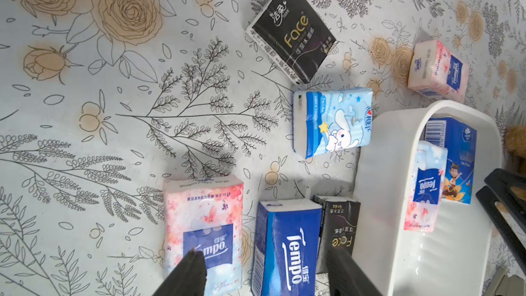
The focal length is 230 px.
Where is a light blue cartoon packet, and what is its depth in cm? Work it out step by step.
Position in the image: (332, 121)
Endpoints: (293, 125), (372, 121)
Span in the image = √((372 − 293)² + (125 − 121)²) = 79 px
Physical span ≈ 7.3 cm
Depth = focal length × physical span / span in the image = 230 × 7.3 / 79 = 21.3 cm
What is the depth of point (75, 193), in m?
0.15
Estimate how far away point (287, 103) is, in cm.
20.9
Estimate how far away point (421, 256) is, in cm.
30.2
